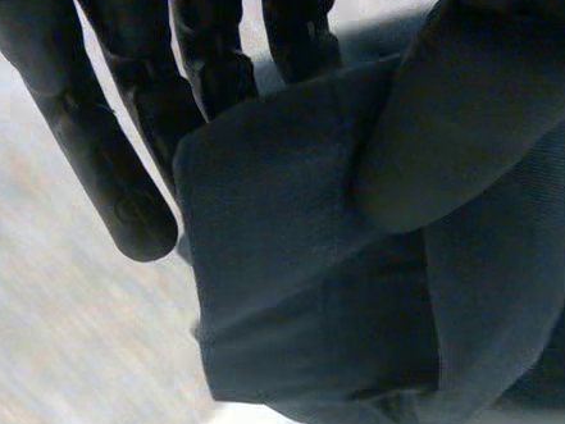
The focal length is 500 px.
Report the depth value at the point at (x=210, y=404). (in cm)
about 65.7 centimeters
Is the point at (x=16, y=212) more distant from the camera than 100 centimeters? Answer yes or no.
no
How far does the point at (x=115, y=255) lie from the point of view of this shot? (in cm)
about 63.7 centimeters
